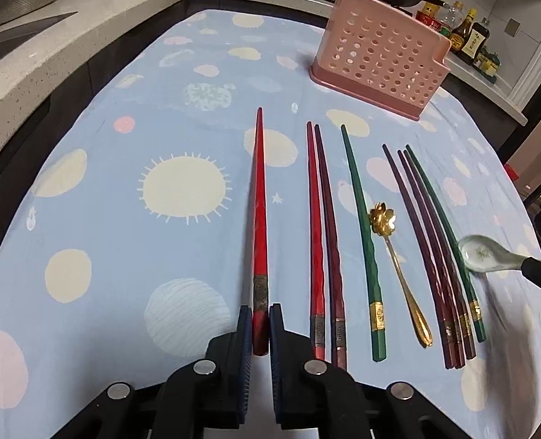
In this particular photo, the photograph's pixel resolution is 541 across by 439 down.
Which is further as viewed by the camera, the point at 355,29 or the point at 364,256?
the point at 355,29

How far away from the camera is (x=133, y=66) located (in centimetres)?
28.6

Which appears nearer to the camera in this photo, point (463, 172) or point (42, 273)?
point (42, 273)

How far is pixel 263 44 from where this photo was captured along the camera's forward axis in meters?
0.397

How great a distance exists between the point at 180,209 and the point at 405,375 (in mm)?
191

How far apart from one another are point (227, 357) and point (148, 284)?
90mm

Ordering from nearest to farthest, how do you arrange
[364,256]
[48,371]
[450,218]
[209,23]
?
[48,371]
[364,256]
[450,218]
[209,23]

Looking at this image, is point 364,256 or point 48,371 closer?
point 48,371

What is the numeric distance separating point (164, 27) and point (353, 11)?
0.402 m

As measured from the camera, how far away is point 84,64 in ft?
0.883

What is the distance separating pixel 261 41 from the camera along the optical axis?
40.4 centimetres

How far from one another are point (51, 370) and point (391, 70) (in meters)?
0.462

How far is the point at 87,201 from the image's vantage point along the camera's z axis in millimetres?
169

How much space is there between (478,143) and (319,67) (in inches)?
14.31

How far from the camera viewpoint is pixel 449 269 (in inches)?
8.50

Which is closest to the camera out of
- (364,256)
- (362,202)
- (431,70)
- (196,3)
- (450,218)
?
(364,256)

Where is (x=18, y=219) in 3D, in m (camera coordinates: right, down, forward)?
(-0.183, -0.004, 0.143)

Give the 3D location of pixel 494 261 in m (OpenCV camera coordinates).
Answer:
(0.221, 0.036, 0.209)

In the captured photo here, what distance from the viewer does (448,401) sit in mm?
142

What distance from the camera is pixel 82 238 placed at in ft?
0.501

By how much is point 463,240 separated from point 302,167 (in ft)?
0.601

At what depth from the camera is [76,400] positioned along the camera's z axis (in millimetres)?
99

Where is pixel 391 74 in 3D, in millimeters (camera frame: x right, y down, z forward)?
(167, -202, 326)
